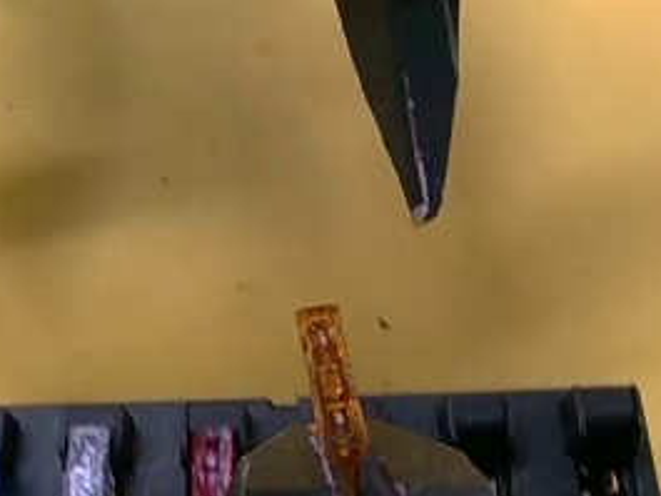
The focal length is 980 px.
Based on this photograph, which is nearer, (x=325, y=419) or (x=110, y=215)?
(x=325, y=419)

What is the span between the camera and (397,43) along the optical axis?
0.479 feet

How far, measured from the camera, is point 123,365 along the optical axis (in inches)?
6.07

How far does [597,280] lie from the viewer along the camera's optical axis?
166 millimetres

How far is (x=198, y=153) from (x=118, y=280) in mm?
30

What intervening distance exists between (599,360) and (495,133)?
4.9cm

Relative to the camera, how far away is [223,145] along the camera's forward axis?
0.181 metres

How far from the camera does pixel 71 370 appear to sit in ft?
0.503

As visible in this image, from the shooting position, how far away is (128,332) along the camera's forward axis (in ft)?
0.518

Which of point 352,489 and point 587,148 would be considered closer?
point 352,489

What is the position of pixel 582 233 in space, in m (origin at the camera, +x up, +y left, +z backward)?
(0.002, -0.043, -0.172)

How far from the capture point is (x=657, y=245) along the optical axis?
0.171m

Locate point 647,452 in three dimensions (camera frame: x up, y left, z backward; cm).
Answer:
(-2.6, -4.0, -12.3)

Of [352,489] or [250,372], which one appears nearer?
[352,489]

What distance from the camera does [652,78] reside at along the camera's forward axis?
193 millimetres

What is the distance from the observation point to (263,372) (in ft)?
0.505

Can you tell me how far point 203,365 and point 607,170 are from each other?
3.16 inches

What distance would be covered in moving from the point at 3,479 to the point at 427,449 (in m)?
0.059

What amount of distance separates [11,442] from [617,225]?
4.24 inches

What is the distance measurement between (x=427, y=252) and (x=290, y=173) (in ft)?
0.096

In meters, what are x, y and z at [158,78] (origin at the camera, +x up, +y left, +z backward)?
(0.032, 0.033, -0.190)
